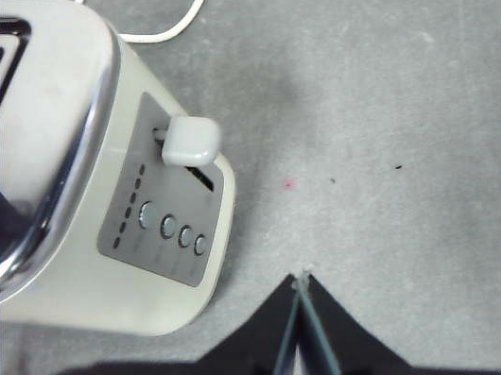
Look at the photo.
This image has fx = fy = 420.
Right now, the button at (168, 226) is 13.2 centimetres from the gripper tips.
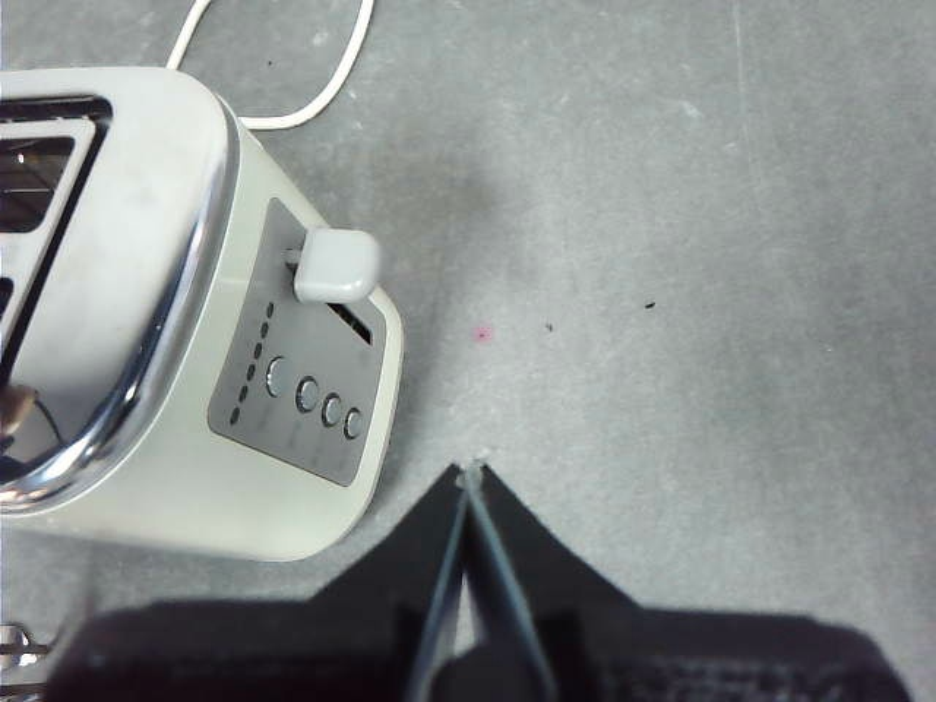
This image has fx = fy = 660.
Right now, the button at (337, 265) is 12.6 centimetres from the gripper tips.
